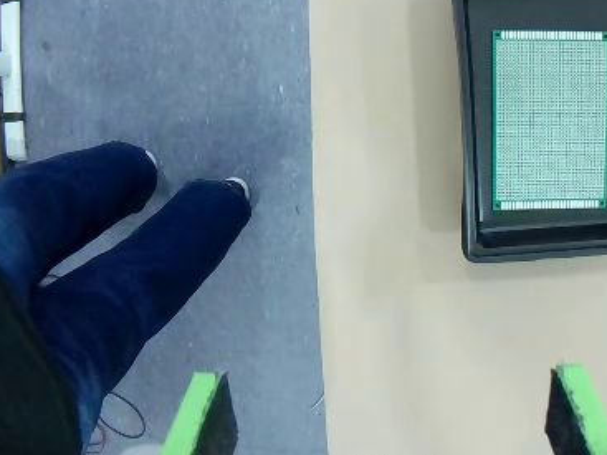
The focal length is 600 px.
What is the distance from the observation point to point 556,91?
35.5cm

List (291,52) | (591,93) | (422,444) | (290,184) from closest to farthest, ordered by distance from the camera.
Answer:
1. (591,93)
2. (422,444)
3. (291,52)
4. (290,184)

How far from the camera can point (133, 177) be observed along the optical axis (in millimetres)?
1163

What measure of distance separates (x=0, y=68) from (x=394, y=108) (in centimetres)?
130.8

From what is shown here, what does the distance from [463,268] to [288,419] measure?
47.43 inches

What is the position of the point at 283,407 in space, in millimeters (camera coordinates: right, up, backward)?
(-59, -464, -1493)

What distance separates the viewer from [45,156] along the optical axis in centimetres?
143.7

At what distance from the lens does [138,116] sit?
1.355 meters

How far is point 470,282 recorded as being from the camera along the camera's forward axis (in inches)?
15.89

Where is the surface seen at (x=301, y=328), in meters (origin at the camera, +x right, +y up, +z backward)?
(-0.007, -0.241, -1.417)

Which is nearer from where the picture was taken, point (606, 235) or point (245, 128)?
point (606, 235)

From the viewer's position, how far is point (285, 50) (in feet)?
4.089

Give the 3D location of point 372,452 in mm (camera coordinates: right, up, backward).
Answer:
(52, -183, -457)

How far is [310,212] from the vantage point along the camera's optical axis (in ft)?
4.374

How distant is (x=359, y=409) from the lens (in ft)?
1.469

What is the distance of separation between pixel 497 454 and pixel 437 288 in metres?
0.155

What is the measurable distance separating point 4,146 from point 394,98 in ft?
4.539

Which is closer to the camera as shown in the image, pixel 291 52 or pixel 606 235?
pixel 606 235

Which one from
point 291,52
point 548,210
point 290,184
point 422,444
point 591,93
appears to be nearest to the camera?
point 591,93

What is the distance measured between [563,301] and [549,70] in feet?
0.541

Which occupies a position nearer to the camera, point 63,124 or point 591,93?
point 591,93

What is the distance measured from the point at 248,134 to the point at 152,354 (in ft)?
2.120

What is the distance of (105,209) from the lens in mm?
1001
